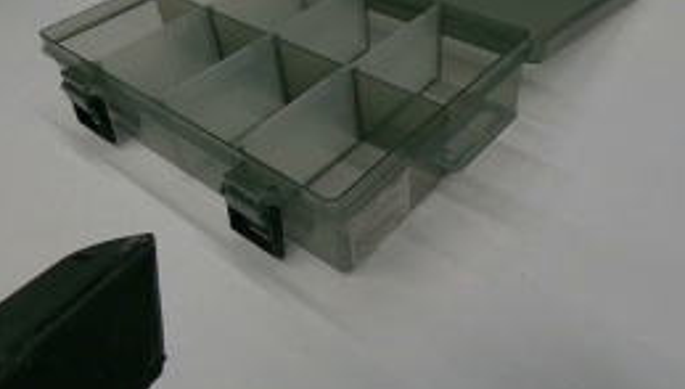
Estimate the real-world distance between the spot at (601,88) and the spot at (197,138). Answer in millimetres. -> 194 mm
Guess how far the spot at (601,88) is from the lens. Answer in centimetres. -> 27.8 cm
